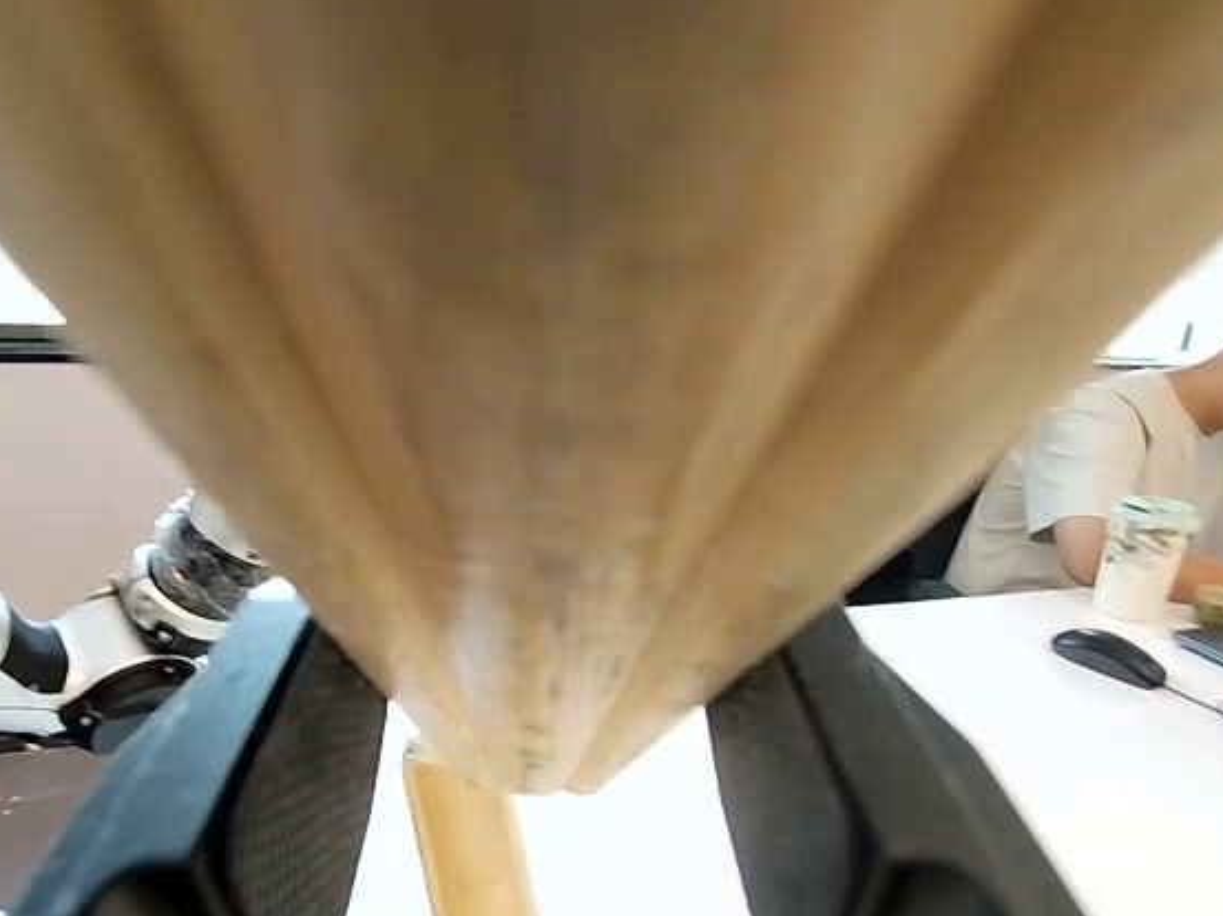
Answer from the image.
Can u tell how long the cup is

15.0 centimetres

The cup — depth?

77.4 centimetres

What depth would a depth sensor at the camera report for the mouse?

67.5 centimetres

